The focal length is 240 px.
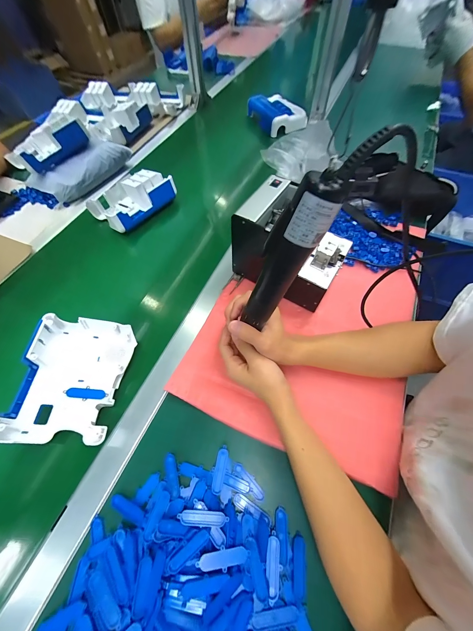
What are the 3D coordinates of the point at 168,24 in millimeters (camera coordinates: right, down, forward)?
(-324, -1392, 1156)

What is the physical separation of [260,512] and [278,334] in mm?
229

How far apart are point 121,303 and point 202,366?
0.538m

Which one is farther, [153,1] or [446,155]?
[153,1]

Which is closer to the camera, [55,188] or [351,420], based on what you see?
[351,420]

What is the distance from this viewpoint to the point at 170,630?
0.249 metres

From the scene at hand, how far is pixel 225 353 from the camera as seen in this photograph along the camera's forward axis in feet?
1.144

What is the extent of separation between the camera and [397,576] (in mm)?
233

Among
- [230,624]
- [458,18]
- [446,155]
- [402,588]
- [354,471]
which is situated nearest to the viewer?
[402,588]

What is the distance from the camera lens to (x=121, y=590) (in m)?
0.268

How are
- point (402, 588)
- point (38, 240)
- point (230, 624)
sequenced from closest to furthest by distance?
point (402, 588) < point (230, 624) < point (38, 240)

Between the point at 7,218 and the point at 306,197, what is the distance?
2.574 ft

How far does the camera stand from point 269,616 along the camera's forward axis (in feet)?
0.860

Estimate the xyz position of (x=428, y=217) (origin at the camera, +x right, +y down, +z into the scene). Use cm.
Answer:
(43.8, -22.4, 55.0)

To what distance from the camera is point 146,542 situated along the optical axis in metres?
0.286

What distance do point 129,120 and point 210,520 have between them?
3.419 feet

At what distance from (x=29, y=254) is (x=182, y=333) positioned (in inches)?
16.23

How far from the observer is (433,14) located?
0.697 metres

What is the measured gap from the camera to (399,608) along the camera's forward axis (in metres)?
0.212

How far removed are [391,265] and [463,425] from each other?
0.310 metres

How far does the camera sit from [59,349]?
15.68 inches

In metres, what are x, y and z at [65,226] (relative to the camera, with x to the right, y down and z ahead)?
(-0.438, -0.227, 0.617)

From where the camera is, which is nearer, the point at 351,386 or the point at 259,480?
the point at 259,480
